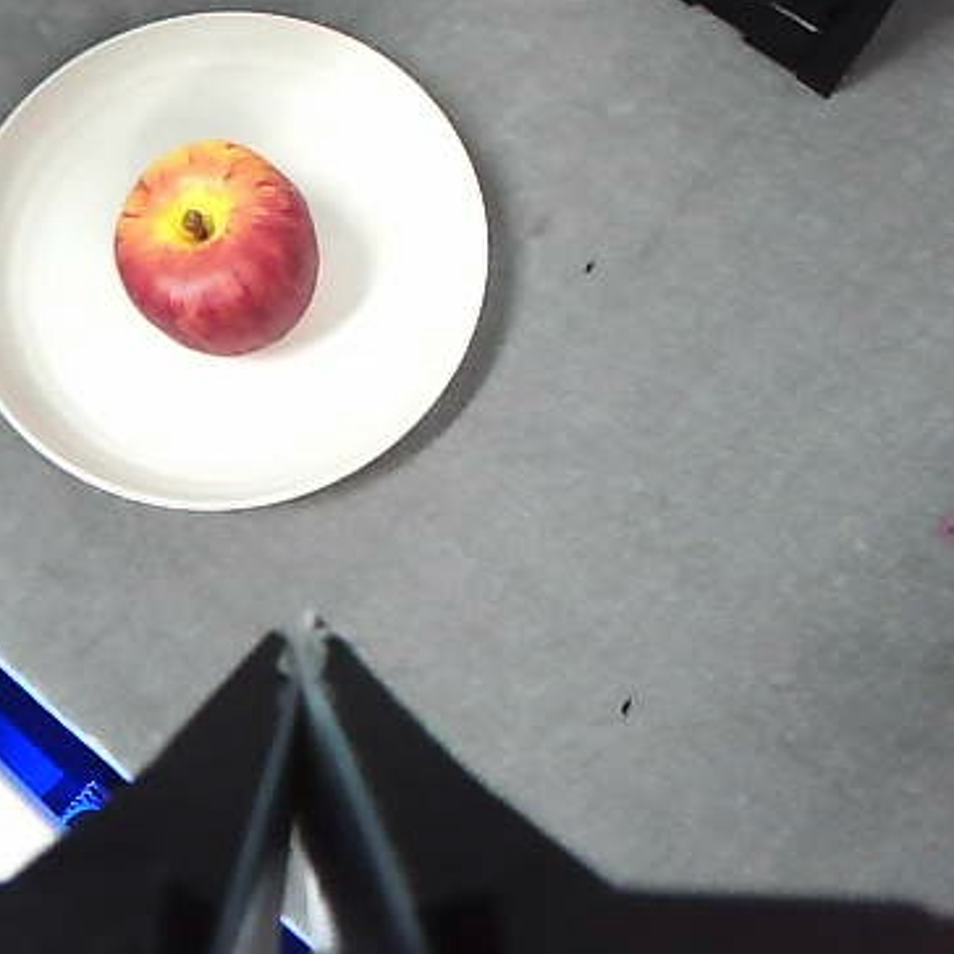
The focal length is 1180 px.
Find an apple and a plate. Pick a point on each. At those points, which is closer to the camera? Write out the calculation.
Apple: at (218, 245), depth ≈ 39.5 cm
Plate: at (373, 305), depth ≈ 45.1 cm
Depths: 39.5 < 45.1
Closer: apple
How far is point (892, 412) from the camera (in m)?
0.43
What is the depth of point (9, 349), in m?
0.45
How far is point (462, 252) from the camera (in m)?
0.44
